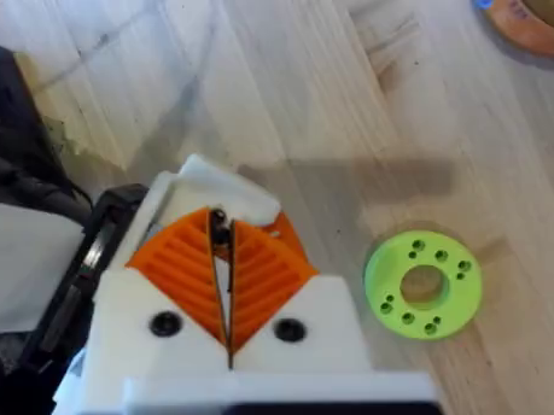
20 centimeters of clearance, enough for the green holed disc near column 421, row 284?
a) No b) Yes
b

